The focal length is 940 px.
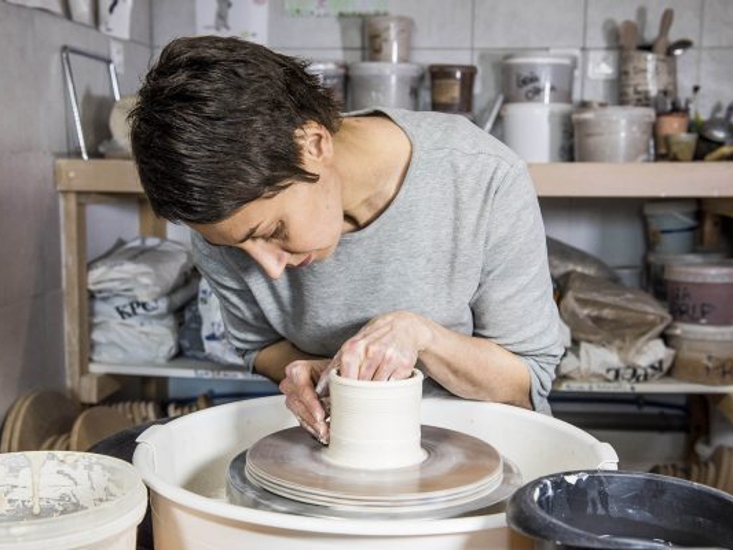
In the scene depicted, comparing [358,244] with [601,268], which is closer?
[358,244]

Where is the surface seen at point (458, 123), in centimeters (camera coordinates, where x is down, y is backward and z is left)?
(-20, -126, -12)

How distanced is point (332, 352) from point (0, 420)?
98 cm

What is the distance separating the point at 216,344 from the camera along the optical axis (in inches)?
92.7

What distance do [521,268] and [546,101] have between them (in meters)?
1.30

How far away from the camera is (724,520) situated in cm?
68

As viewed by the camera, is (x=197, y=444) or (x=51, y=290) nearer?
(x=197, y=444)

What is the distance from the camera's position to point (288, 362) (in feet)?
4.53

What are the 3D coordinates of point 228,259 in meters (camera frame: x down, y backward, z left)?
(-0.02, -1.30, 0.19)

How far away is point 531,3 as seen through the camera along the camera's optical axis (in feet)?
8.68

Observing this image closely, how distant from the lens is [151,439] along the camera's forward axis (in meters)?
0.97

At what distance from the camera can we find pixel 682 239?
8.43ft

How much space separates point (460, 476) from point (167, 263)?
1.61 metres

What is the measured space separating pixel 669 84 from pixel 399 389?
1800 mm

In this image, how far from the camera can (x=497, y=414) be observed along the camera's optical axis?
1181mm

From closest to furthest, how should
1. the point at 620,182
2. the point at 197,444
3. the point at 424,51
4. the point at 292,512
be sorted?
1. the point at 292,512
2. the point at 197,444
3. the point at 620,182
4. the point at 424,51

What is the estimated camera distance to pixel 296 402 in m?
1.08

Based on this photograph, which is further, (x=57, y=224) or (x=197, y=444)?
(x=57, y=224)

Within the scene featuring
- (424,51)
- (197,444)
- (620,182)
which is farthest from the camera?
(424,51)

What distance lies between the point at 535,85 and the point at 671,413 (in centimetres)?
107

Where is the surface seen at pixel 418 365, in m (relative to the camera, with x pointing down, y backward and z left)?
(0.12, -1.21, -0.07)

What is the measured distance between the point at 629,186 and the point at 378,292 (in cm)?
109

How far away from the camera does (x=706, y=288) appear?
2.28 meters
